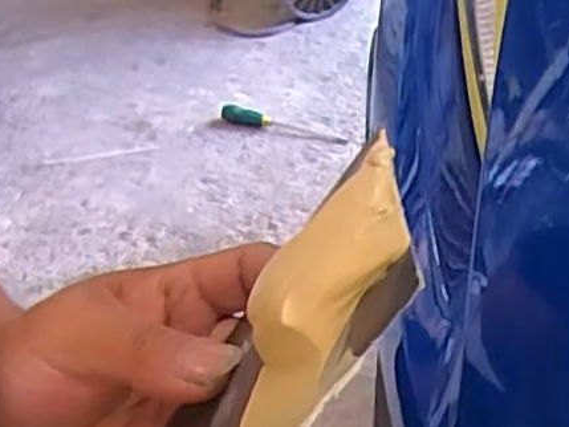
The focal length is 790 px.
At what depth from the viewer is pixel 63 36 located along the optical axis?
1655 millimetres

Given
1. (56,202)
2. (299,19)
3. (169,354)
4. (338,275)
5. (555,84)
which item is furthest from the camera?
(299,19)

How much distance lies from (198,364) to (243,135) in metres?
1.16

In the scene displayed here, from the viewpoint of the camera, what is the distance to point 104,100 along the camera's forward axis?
1483 millimetres

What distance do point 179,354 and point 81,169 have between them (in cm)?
113.3

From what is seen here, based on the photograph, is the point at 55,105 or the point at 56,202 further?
the point at 55,105

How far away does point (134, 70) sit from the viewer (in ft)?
5.03

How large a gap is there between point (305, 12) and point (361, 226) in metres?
1.49

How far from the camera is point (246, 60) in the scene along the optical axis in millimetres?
1549

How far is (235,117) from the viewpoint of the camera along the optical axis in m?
1.41

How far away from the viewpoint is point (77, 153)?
1.43 meters

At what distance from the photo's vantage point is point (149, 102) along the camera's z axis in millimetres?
1461

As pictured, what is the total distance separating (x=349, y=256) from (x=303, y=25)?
1482 millimetres

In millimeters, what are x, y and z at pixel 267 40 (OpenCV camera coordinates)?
(-35, -349, 1597)

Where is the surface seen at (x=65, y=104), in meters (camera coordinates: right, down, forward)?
(-0.419, -0.210, 1.531)

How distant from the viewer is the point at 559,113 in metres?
0.73

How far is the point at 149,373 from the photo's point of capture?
233 millimetres

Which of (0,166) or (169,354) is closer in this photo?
(169,354)

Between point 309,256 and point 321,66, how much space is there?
4.492ft

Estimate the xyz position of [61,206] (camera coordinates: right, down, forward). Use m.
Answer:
(-0.344, -0.011, 1.237)

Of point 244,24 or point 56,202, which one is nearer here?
point 56,202

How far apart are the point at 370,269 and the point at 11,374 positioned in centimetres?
12.7

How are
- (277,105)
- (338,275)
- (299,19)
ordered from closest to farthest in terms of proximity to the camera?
(338,275) → (277,105) → (299,19)
